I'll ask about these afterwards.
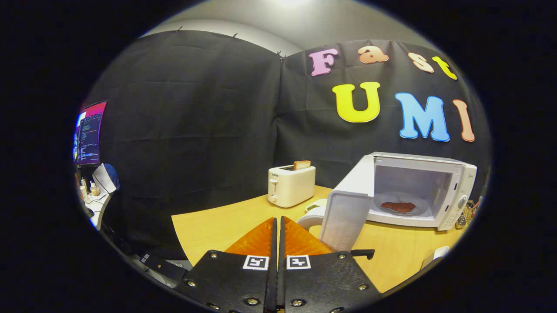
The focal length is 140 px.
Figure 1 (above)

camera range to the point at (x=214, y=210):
0.507 meters
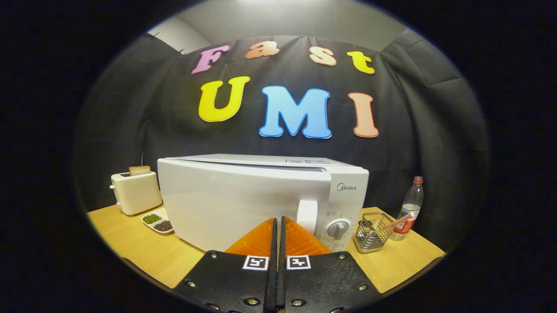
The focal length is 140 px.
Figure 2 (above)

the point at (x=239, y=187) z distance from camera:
0.148 meters
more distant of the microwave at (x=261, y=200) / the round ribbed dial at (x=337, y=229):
the round ribbed dial
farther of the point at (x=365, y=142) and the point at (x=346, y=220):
the point at (x=365, y=142)
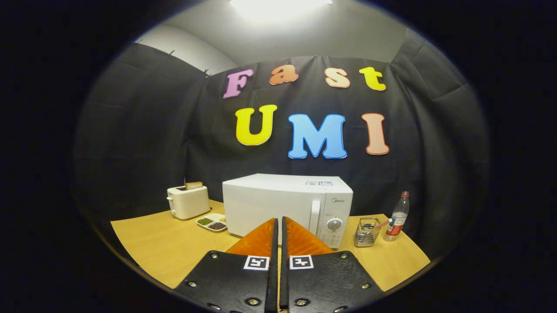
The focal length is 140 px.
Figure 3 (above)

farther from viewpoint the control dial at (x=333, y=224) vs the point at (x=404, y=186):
the point at (x=404, y=186)
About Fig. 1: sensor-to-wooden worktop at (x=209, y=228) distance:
0.368 meters
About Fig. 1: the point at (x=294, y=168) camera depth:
0.584 meters
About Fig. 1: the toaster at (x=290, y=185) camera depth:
0.532 meters
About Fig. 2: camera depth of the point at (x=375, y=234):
0.231 meters
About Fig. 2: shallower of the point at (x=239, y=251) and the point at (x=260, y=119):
the point at (x=239, y=251)
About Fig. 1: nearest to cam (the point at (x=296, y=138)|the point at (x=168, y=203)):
the point at (x=168, y=203)
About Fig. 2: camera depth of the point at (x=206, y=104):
0.647 meters
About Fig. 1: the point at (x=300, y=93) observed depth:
0.953 meters
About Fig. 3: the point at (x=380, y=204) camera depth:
0.641 meters
